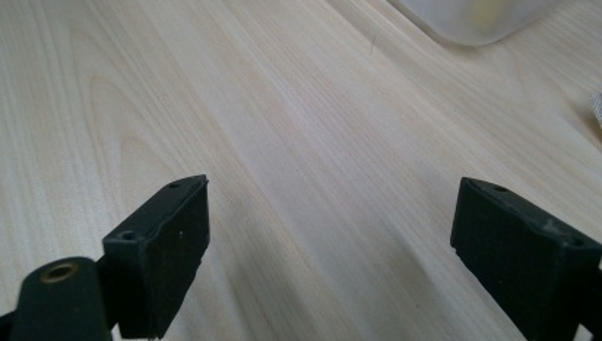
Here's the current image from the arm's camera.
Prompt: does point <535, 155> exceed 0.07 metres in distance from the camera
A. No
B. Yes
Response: B

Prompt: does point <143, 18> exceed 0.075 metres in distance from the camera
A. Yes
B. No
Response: A

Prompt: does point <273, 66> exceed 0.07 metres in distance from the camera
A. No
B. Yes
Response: B

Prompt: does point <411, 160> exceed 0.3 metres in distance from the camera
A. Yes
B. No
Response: B

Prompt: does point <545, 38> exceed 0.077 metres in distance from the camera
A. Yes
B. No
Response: A

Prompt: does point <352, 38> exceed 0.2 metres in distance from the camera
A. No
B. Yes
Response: A

